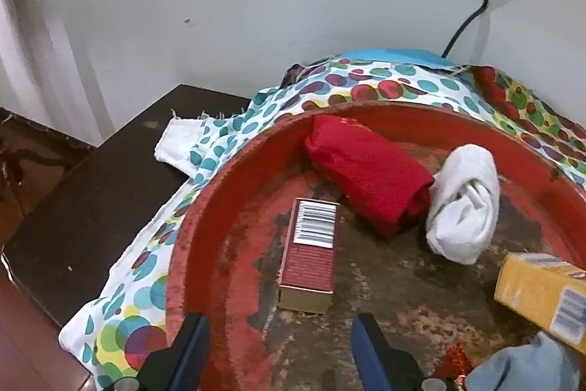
To spot the rolled white sock at (461,206) near the end of an edge-to-edge sweep of the photo, should the sweep begin at the left or right edge?
[A] right
[B] left
B
Of the statements the grey-blue sock at (525,373) is nearer or the rolled red sock at (369,178) is nearer, regarding closeness to the lens, which one is an error?
[A] the rolled red sock is nearer
[B] the grey-blue sock is nearer
A
Suppose a half-photo thumbnail must exclude the part of the round red tray at (185,278). Which half, right or left, should it show?
[A] right
[B] left
A
Which piece, left or right, would the rolled red sock at (369,178) land in if the picture were sliced top to bottom at a point between the rolled white sock at (461,206) and the rolled red sock at (369,178)?
[A] left
[B] right
A
Suppose the image is rotated so its left edge becomes the top edge. Would the rolled red sock at (369,178) be above or below the grey-blue sock at (525,373)?
[A] below
[B] above
B
